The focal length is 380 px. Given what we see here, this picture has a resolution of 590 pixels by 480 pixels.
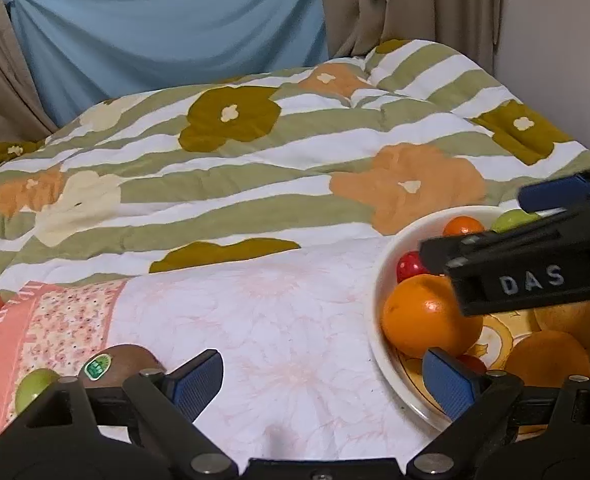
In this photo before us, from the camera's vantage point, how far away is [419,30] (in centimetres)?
104.6

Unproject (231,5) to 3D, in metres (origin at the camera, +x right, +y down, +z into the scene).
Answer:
(-0.239, -0.837, 1.155)

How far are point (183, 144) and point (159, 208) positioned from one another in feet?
0.69

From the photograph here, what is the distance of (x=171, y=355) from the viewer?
26.2 centimetres

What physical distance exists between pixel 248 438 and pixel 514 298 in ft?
0.58

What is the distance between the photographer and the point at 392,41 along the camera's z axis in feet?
3.34

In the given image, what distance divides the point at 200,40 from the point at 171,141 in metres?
0.61

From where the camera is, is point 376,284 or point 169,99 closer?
point 376,284

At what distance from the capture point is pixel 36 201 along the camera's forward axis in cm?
77.9

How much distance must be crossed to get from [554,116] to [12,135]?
192.1 cm

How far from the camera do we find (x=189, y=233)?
647 mm

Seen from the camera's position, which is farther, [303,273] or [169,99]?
[169,99]

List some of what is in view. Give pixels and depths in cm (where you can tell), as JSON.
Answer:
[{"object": "white bowl", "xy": [383, 272], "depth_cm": 25.1}, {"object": "red fruit", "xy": [409, 264]}, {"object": "pink cloth", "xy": [253, 323], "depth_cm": 27.2}]

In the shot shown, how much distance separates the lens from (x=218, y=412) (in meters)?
0.23

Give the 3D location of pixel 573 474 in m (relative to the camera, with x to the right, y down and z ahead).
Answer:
(0.048, 0.040, 0.043)

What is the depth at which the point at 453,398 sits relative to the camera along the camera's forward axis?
0.10 meters

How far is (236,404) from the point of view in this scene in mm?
228

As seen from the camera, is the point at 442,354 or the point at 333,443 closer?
the point at 442,354
